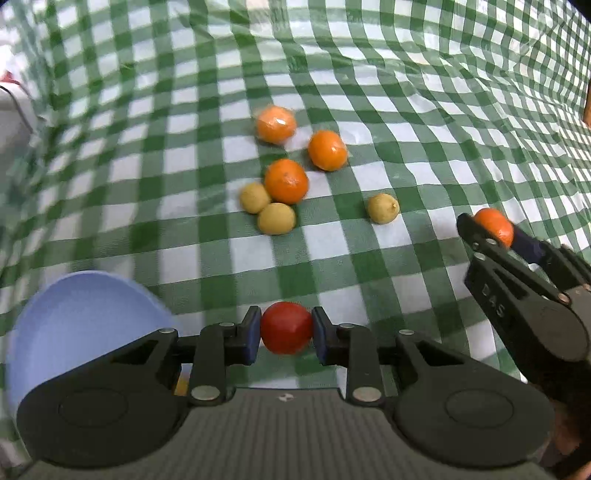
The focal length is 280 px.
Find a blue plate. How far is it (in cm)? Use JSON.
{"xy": [89, 314], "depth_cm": 17.1}
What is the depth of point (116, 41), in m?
0.257
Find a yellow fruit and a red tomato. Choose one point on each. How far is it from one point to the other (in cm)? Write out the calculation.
Yellow fruit: at (277, 217), depth: about 21.2 cm
Red tomato: at (286, 324), depth: about 13.2 cm
Offset in the image plane: about 6.1 cm
Depth offset = 21.2 - 13.2 = 8.0 cm
Distance = sqrt(offset in the image plane^2 + depth offset^2) = sqrt(6.1^2 + 8.0^2) = 10.1 cm
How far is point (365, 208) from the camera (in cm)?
23.4
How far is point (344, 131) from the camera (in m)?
0.265
